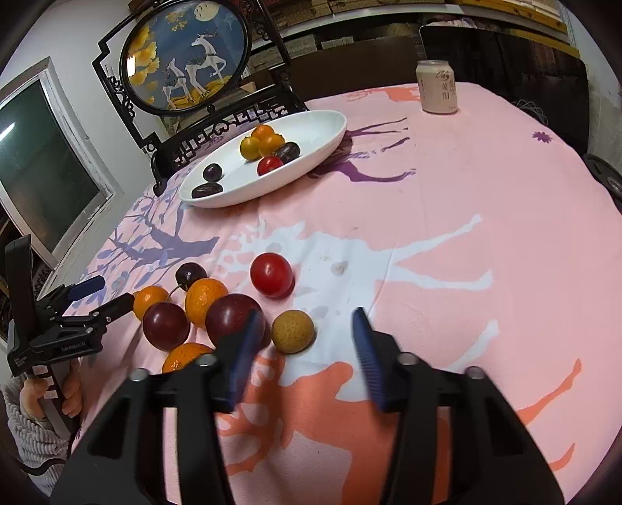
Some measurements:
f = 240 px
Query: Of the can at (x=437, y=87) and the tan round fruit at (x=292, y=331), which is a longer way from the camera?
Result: The can
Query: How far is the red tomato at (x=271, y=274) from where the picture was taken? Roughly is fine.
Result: 0.16 m
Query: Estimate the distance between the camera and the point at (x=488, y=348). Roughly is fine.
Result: 0.09 m
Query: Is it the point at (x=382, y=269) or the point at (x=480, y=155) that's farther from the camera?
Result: The point at (x=480, y=155)
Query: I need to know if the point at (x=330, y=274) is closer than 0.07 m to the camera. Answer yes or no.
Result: No
